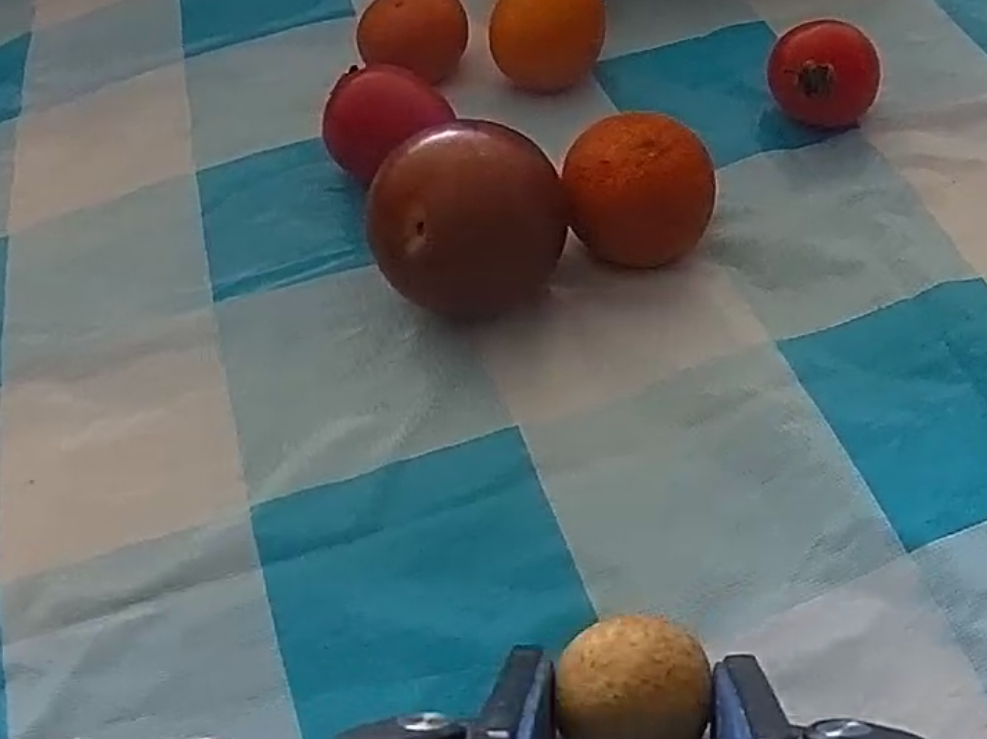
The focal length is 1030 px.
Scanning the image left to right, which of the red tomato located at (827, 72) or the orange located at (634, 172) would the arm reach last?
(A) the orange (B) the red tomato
(B)
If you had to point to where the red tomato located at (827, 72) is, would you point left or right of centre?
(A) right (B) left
(A)
